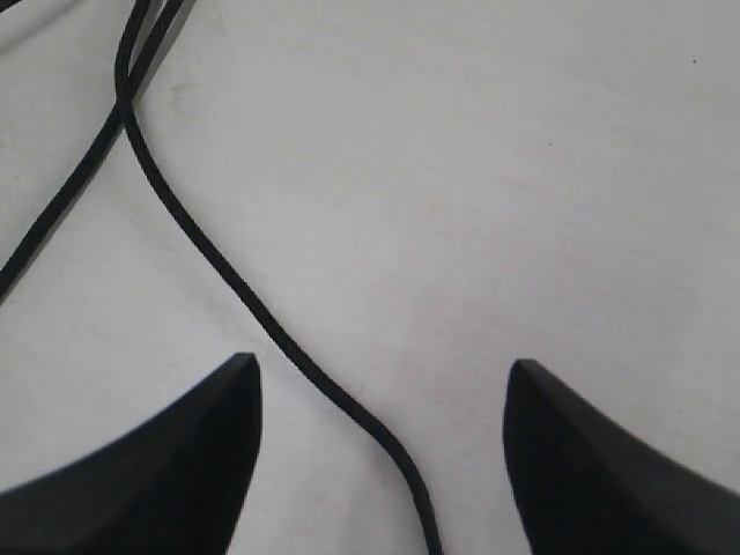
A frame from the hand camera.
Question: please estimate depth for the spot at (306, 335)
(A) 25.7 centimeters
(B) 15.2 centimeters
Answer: (A)

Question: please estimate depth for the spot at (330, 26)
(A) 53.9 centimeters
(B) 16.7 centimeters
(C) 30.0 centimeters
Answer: (C)

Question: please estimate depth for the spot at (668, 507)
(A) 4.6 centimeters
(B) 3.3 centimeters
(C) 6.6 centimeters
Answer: (C)

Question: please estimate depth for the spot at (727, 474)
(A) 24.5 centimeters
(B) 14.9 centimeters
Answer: (A)

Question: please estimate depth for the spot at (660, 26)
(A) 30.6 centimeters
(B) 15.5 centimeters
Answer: (A)

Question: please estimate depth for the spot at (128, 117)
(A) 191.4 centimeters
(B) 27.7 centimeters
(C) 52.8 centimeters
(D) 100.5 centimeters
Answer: (B)

